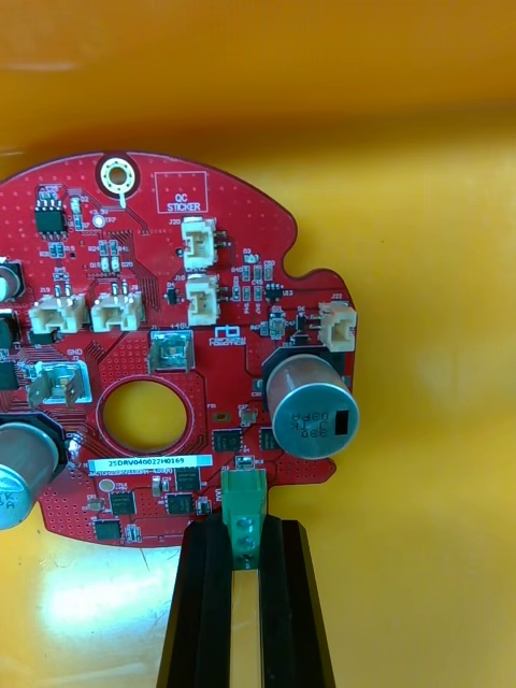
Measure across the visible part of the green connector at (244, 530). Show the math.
Actual size: about 2.1 cm
Edges: (244, 470), (244, 569)
Size in the image = 569 - 470 = 99 px
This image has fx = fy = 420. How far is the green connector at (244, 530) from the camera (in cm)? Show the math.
Depth = focal length * actual size / size in the image = 420 * 2.1 / 99 = 8.9 cm
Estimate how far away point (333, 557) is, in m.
0.112
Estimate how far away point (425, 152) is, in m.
0.093
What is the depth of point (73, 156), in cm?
7.6
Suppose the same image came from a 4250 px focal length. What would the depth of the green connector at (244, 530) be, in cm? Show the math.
Depth = focal length * actual size / size in the image = 4250 * 2.1 / 99 = 90.2 cm
